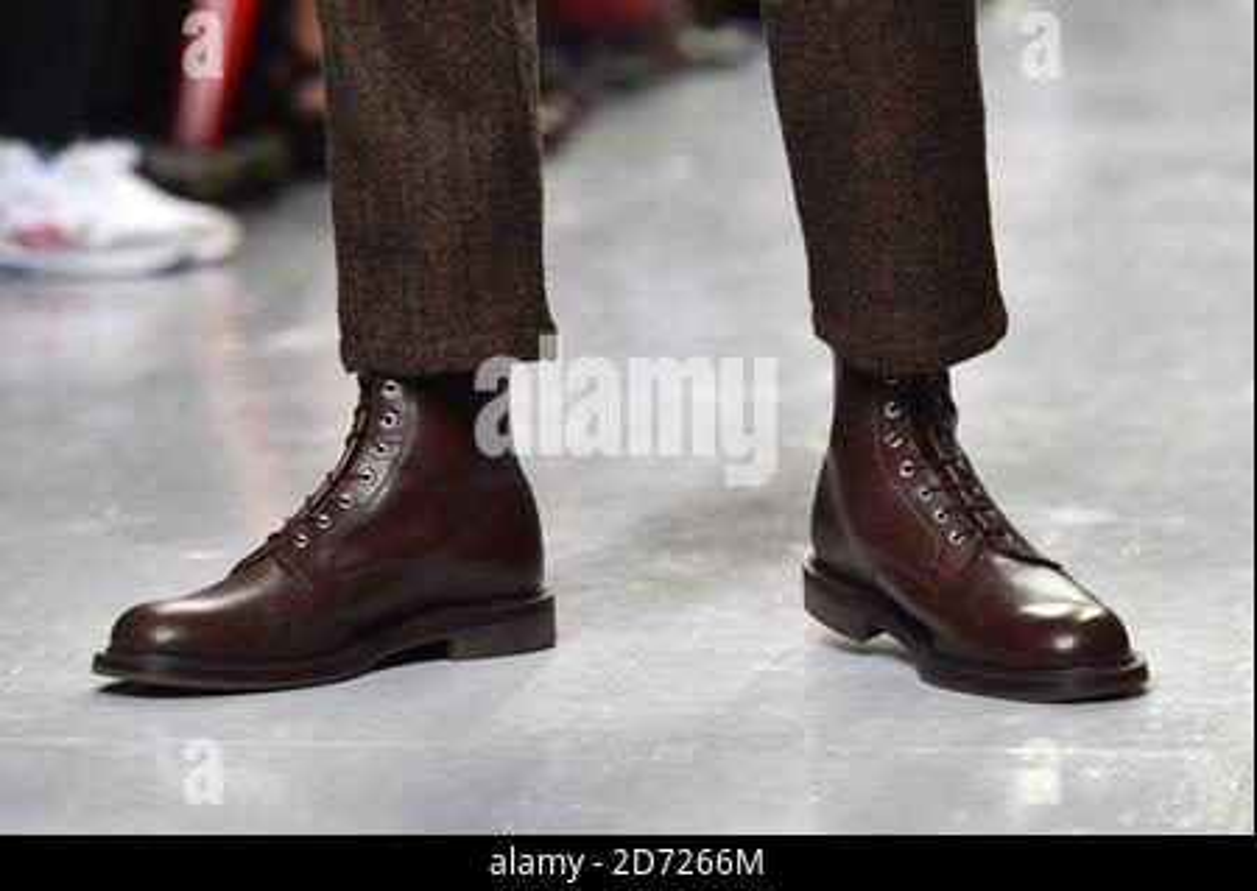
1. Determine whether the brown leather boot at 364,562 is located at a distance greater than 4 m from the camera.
no
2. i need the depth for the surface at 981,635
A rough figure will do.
2.7 m
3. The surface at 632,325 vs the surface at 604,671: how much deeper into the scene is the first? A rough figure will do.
1.4 m
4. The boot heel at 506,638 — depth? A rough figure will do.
2.8 m
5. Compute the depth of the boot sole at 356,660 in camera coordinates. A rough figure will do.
2.7 m
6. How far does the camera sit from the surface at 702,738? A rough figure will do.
2.6 m
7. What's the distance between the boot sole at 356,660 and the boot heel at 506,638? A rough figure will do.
0.1 m
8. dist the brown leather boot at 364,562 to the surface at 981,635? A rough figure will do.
0.4 m
